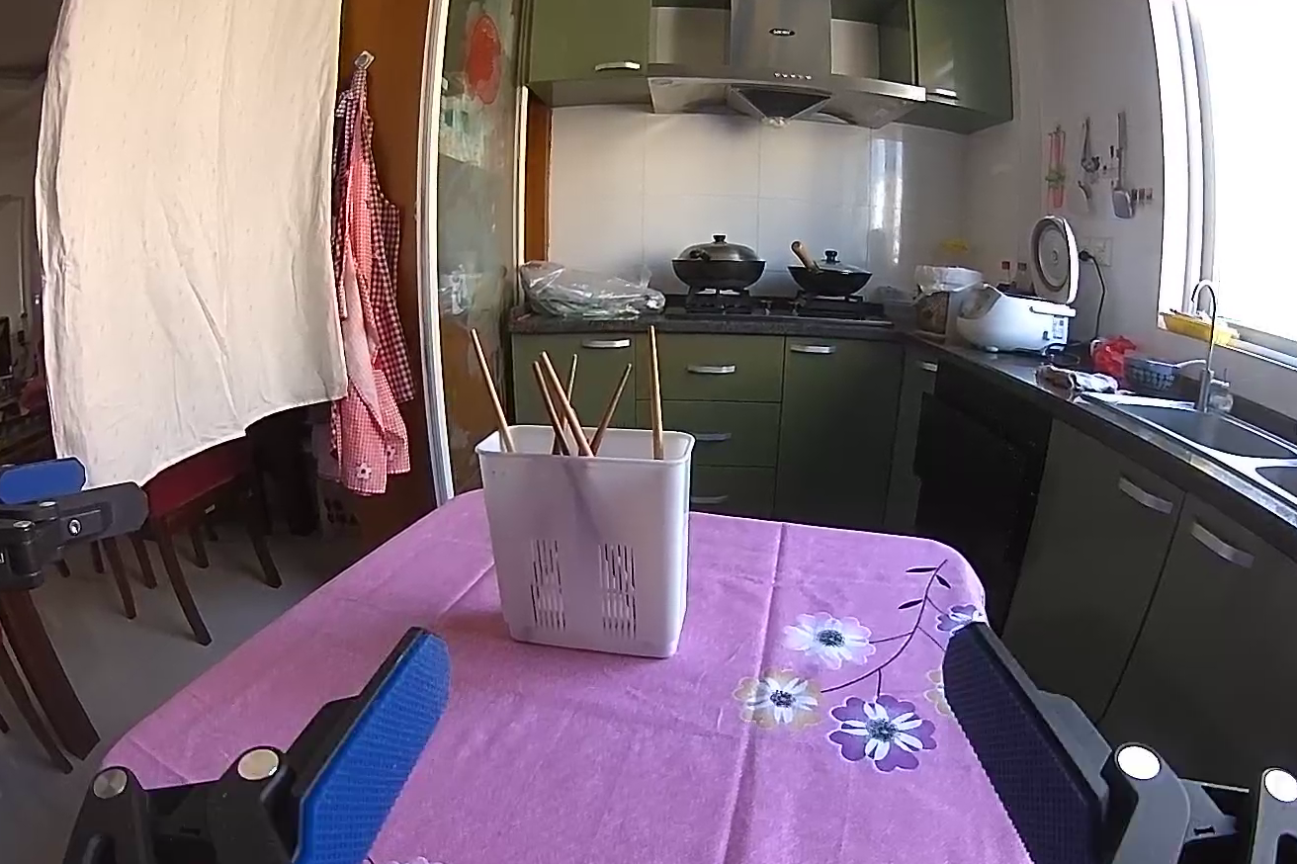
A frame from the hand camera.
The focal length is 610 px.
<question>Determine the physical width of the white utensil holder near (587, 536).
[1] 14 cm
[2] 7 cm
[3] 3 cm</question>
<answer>[1]</answer>
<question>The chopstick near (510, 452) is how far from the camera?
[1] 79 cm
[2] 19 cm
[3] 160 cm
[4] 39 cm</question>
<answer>[4]</answer>
